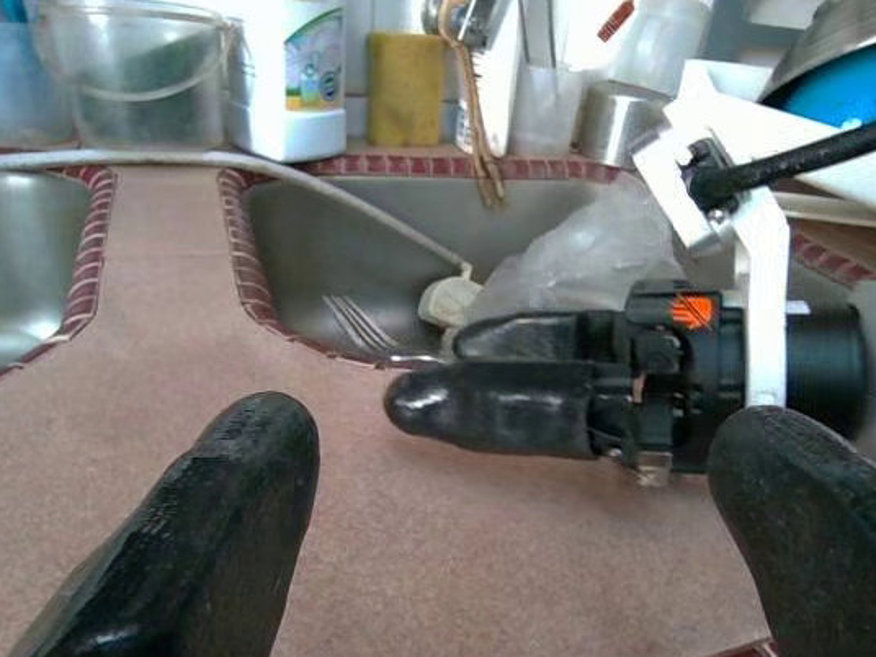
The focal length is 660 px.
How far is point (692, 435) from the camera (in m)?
0.192
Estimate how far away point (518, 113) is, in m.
0.587
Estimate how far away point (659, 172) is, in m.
0.186
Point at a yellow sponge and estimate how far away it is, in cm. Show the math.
Position in the image: (407, 64)
Endpoints: (370, 89), (442, 89)
Apparent size = 442 - 370 = 72 px
True size ~ 6.2 cm
Distance from the camera = focal length * true size / apparent size = 660 * 6.2 / 72 = 56.8 cm
